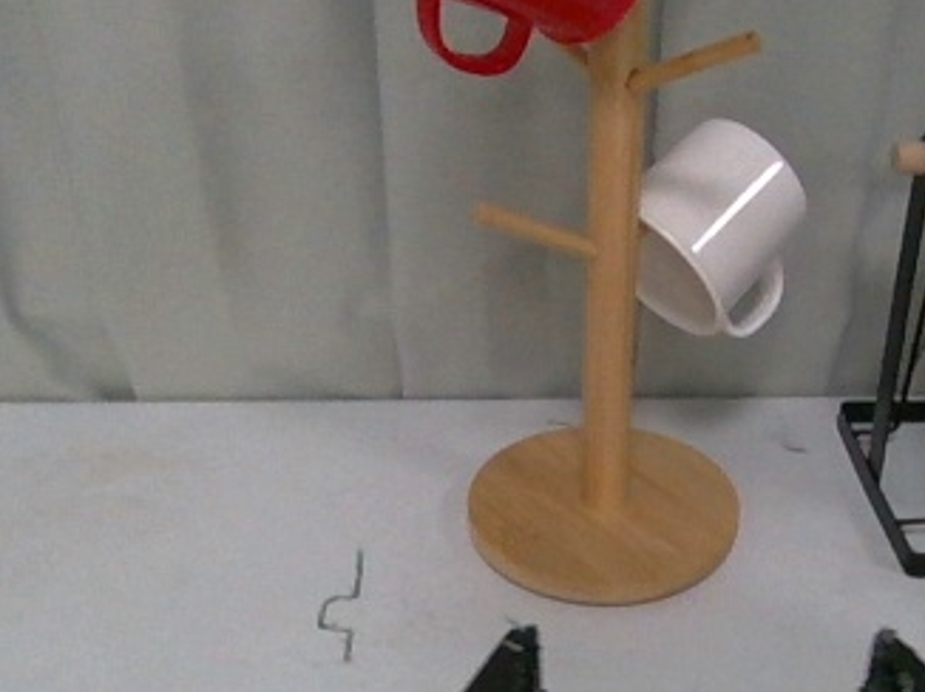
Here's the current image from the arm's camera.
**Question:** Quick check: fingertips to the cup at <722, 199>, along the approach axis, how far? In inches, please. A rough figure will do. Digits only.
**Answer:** 15

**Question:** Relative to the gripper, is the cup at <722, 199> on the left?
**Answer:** no

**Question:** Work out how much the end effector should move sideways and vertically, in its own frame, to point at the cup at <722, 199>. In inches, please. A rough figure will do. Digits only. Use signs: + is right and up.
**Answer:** (2, -4)

